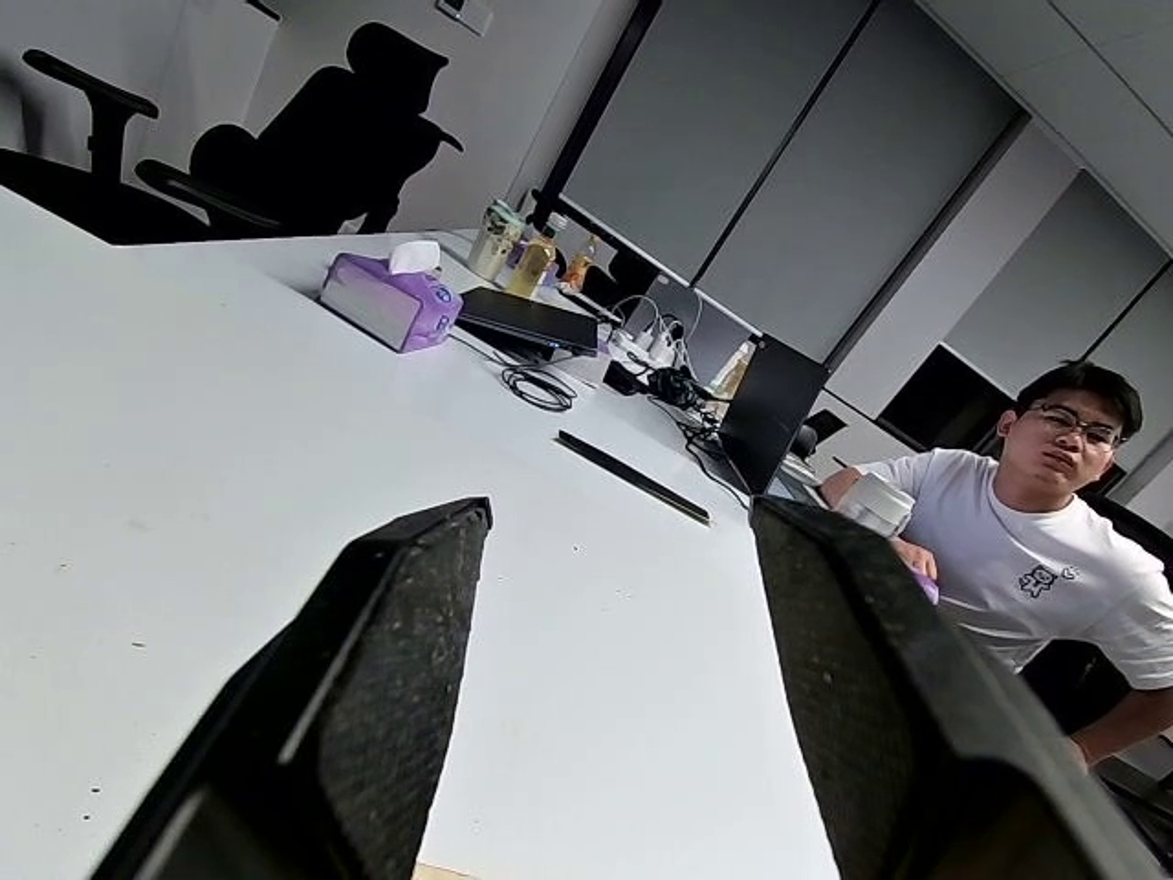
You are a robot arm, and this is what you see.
How broad is the tissue box seen at (389,303), in m? Just the number.
0.092
How long is the tissue box seen at (389,303), as best you can tell, in m? Just the number.
0.131
Give me the depth of the laptop seen at (770,415). Use m. Just the number.
0.942
Figure out whether the tissue box seen at (389,303) or the black strip seen at (633,475) is nearer the camera.
tissue box
